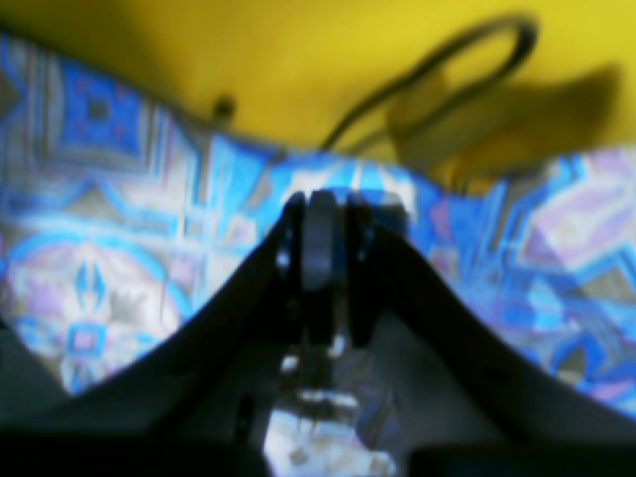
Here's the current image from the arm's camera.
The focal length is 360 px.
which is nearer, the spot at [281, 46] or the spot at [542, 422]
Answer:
The spot at [542, 422] is nearer.
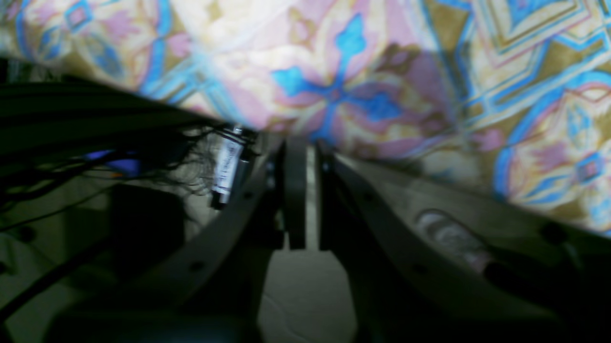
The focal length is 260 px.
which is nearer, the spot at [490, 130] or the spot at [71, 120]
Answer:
The spot at [490, 130] is nearer.
